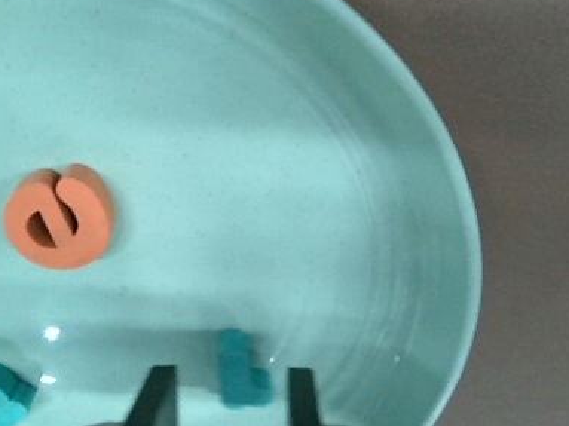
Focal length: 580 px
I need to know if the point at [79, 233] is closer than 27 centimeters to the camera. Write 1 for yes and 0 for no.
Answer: 1
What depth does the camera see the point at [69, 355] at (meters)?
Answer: 0.165 meters or so.
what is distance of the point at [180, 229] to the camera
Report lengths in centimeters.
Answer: It's roughly 14.8 centimeters from the lens.
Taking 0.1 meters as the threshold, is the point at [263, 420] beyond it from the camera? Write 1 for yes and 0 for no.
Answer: 1
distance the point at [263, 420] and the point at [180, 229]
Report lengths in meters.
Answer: Approximately 0.070 meters.
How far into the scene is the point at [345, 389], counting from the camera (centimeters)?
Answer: Maybe 17.0 centimeters.
